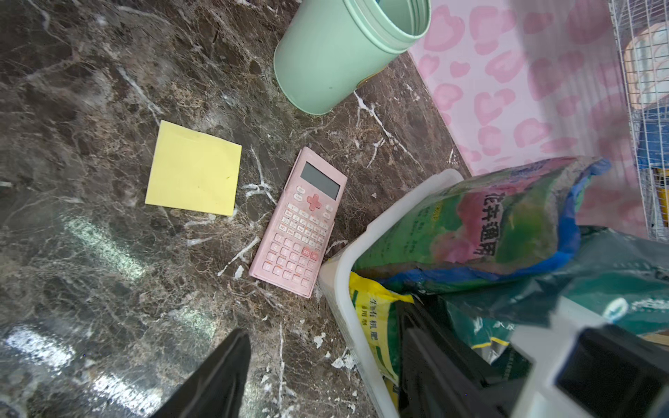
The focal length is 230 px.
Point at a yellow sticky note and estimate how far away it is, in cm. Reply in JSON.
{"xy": [196, 160], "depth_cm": 23.5}
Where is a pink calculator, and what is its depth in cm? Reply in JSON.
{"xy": [291, 251], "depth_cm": 27.4}
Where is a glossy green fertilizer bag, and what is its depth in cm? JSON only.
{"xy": [493, 230], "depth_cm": 17.1}
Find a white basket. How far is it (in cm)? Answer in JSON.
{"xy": [335, 270], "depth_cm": 20.7}
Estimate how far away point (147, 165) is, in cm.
21.9
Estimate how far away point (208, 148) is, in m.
0.242
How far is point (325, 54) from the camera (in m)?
0.238
